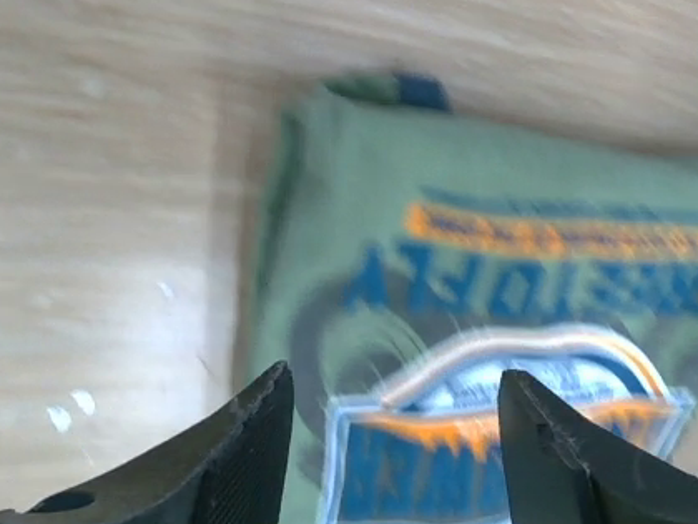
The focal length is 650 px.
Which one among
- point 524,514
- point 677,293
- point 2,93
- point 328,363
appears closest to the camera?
point 524,514

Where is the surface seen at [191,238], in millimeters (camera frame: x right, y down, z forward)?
(-55, -8, 240)

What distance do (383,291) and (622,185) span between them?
0.348 feet

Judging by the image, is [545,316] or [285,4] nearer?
[285,4]

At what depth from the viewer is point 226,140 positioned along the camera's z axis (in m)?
0.235

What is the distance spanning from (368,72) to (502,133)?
5.4 centimetres

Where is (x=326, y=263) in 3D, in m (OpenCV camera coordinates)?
(-0.007, 0.001, 0.228)

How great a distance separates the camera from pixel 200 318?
249mm

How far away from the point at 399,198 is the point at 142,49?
0.312 ft

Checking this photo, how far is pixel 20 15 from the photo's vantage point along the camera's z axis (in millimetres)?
207

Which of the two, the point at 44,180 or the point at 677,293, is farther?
the point at 677,293

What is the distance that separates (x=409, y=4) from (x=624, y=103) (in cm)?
10.9

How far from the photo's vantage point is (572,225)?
0.250m

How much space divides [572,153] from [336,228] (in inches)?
3.77

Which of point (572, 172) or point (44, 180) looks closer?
point (44, 180)

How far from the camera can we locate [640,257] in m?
0.261

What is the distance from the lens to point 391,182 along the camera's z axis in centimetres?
22.3

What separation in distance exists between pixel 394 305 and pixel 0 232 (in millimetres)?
132

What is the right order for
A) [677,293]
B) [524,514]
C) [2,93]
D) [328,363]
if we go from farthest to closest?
[677,293], [328,363], [2,93], [524,514]

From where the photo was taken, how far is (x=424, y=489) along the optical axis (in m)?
0.263

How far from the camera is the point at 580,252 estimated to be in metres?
0.254

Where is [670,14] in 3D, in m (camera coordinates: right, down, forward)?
(0.140, -0.108, 0.276)

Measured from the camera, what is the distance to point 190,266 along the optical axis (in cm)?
24.3
